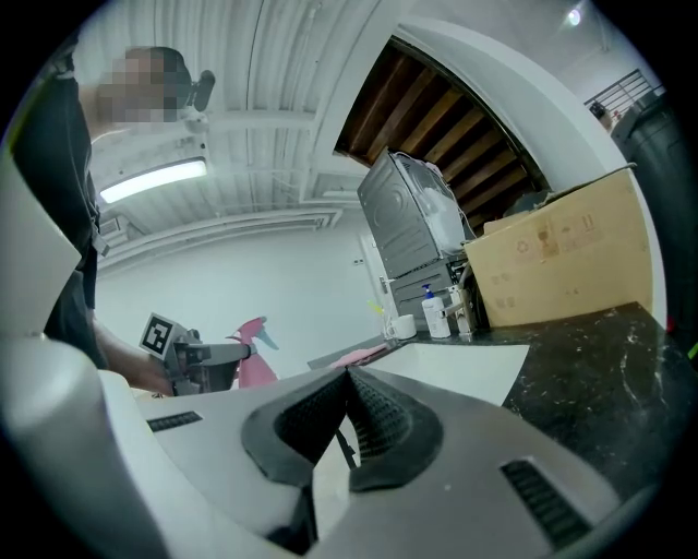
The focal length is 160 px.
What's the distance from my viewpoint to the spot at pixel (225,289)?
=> Its depth is about 203.8 centimeters.
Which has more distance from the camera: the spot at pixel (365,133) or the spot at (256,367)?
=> The spot at pixel (365,133), by depth.
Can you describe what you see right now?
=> My gripper is over a dark speckled counter with a white sheet, a pump bottle and a large box on it, while a person on the left holds a device with a black-and-white marker near a pink object.
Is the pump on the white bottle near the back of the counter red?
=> No, the pump is blue.
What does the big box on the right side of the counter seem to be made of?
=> It seems to be made of brown cardboard.
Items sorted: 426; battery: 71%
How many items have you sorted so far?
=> 426 items
